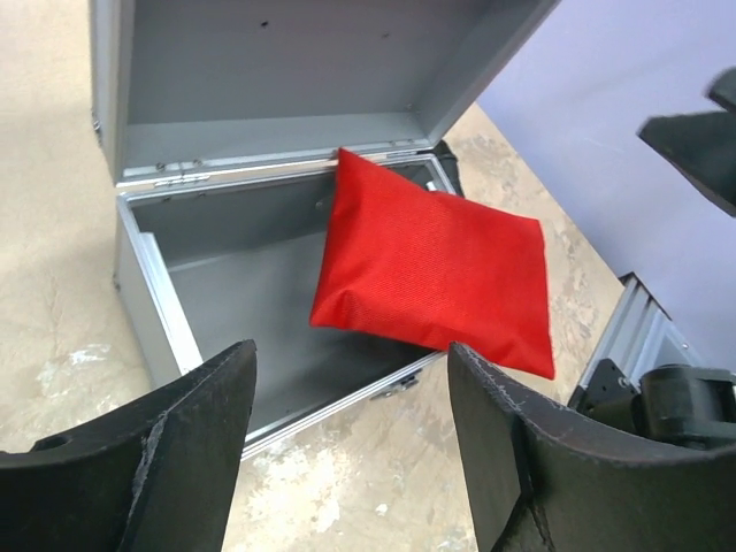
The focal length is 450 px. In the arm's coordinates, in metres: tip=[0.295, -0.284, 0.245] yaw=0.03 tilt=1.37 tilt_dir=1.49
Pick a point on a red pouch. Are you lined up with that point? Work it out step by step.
Red pouch: at (430, 269)
Going straight down, the gripper lands at: (218, 446)
Gap right in the image ≈ 0.093 m
Gap up in the image ≈ 0.096 m
Image right, in the arm's axes = (cos(yaw), sin(yaw)) = (cos(0.03), sin(0.03)) = (1.000, 0.030)
Image up, in the arm's axes = (-sin(yaw), cos(yaw)) = (-0.030, 1.000)
Move = gap right · image right + gap up · image up = 0.093 · (1.000, 0.030) + 0.096 · (-0.030, 1.000) = (0.090, 0.099) m
New position = tip + move = (0.295, -0.284) + (0.090, 0.099) = (0.385, -0.185) m
Length of the move = √(0.090² + 0.099²) = 0.134 m
Lined up (within 0.02 m)? 0.134 ≥ 0.02, so no
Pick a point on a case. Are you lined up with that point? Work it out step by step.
Case: at (228, 102)
Going straight down, the gripper lands at: (218, 446)
Gap right in the image ≈ -0.050 m (measured in the arm's xy plane; from this camera angle, the point appears right of the landing spot)
Gap up in the image ≈ 0.179 m
Image right, in the arm's axes = (cos(yaw), sin(yaw)) = (cos(0.03), sin(0.03)) = (1.000, 0.030)
Image up, in the arm's axes = (-sin(yaw), cos(yaw)) = (-0.030, 1.000)
Move = gap right · image right + gap up · image up = -0.050 · (1.000, 0.030) + 0.179 · (-0.030, 1.000) = (-0.055, 0.177) m
New position = tip + move = (0.295, -0.284) + (-0.055, 0.177) = (0.240, -0.107) m
Length of the move = √((-0.055)² + 0.177²) = 0.185 m
Lined up (within 0.02 m)? 0.185 ≥ 0.02, so no
